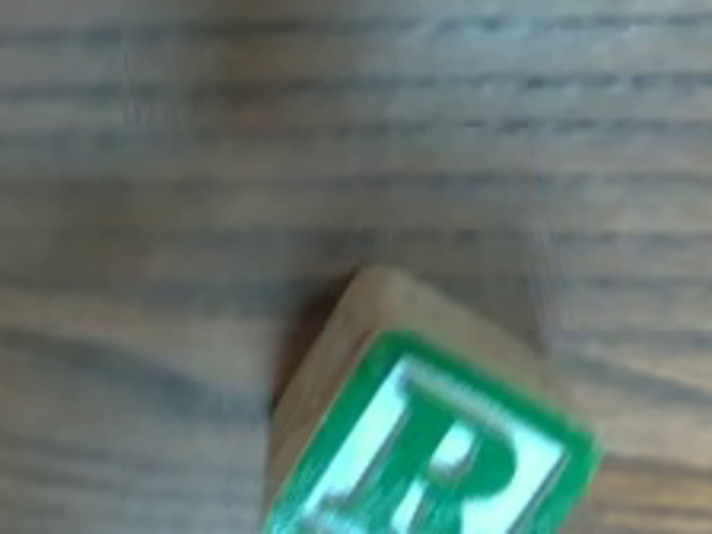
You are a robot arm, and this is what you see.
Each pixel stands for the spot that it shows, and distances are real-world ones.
A straight line from point (411, 33) to point (589, 351) would be 5.0 cm long.
Seen from the camera, point (27, 335) lies at a depth of 14.0 cm.
Along the camera's viewing axis, point (411, 33) is 13.4 cm out.
The z-distance from the camera to point (538, 452) is 11.4 cm.
